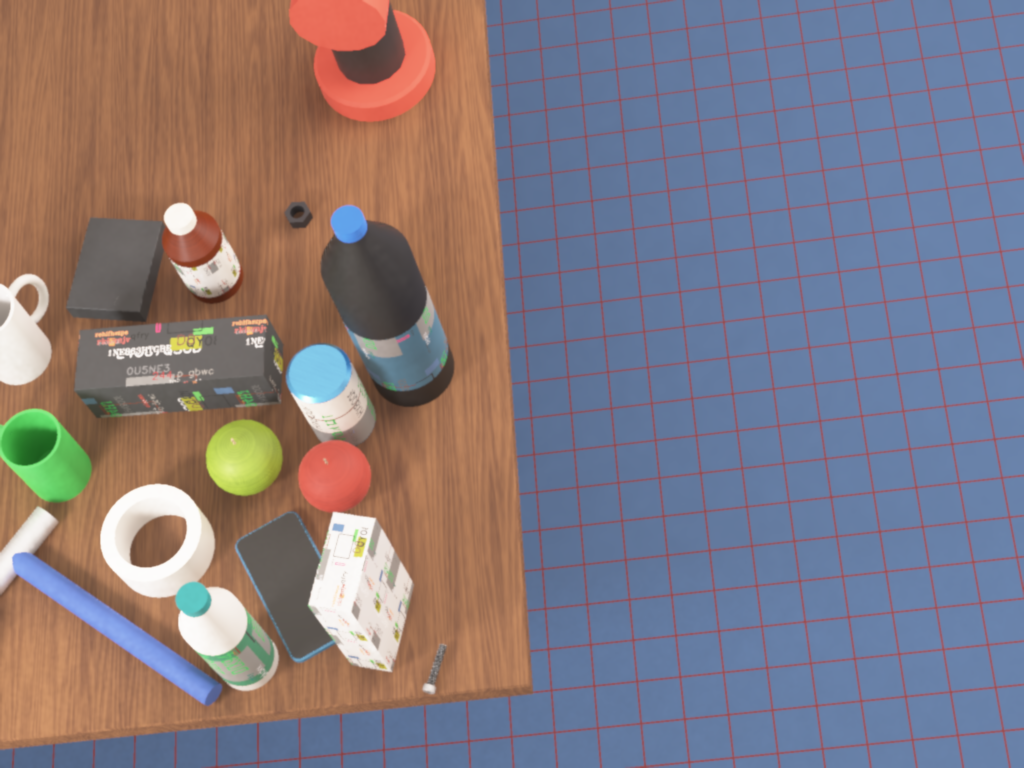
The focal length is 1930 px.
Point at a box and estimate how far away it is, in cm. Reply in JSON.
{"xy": [117, 270], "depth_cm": 209.8}
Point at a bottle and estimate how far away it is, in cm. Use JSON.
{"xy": [386, 309], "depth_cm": 181.2}
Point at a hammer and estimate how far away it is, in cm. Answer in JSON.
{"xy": [96, 610], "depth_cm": 192.7}
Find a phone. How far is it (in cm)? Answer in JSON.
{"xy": [286, 582], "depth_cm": 192.8}
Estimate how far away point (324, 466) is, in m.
1.911
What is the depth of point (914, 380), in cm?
270.6
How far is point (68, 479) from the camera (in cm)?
198.3
